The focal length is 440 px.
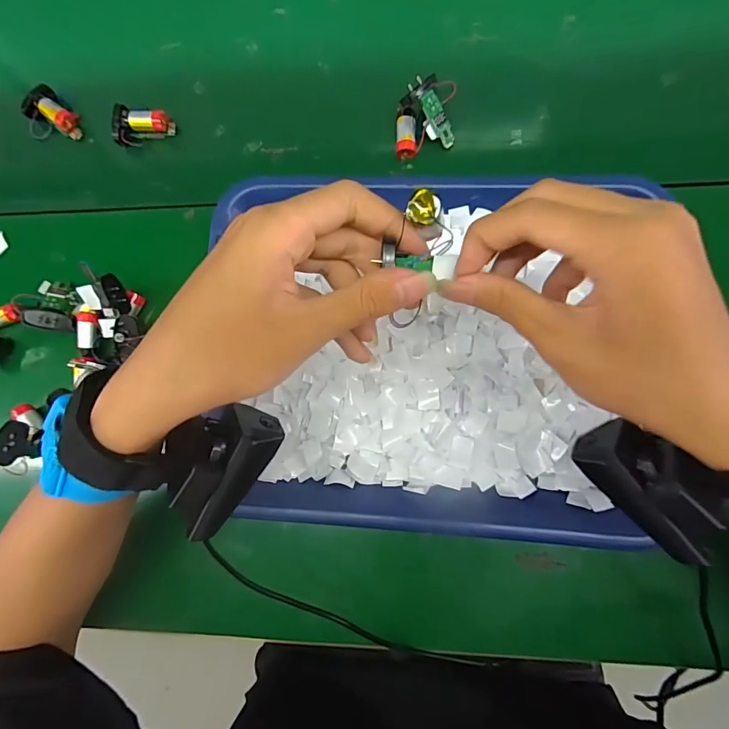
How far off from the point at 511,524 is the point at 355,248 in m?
0.219

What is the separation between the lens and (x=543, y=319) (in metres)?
0.192

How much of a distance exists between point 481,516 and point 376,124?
0.328 m

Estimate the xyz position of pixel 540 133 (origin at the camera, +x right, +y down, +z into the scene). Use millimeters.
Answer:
(144, -189, 363)

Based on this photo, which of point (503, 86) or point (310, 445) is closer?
point (310, 445)

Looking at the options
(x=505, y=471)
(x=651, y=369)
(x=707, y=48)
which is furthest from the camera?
(x=707, y=48)

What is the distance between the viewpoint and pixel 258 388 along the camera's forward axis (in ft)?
0.634

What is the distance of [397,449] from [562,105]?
31.2cm

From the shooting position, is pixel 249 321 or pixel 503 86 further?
pixel 503 86

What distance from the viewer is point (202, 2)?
405 millimetres

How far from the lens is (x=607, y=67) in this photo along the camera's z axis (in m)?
0.366

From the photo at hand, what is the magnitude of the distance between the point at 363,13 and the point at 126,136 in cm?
23.5

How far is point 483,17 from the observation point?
37.9 centimetres

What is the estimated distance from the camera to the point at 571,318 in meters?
0.185

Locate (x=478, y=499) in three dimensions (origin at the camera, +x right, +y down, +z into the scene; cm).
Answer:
(8.1, 9.6, 31.4)

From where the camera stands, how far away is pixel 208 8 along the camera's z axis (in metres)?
0.404

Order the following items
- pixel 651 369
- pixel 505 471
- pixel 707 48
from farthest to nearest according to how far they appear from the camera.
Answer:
pixel 707 48
pixel 505 471
pixel 651 369

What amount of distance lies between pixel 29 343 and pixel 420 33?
43.6cm

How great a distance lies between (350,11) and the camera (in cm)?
39.1

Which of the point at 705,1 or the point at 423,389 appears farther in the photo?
the point at 705,1

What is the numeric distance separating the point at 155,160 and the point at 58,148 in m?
0.101

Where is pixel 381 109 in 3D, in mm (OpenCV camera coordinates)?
(15, -218, 379)

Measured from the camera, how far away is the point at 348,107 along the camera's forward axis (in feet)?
1.256
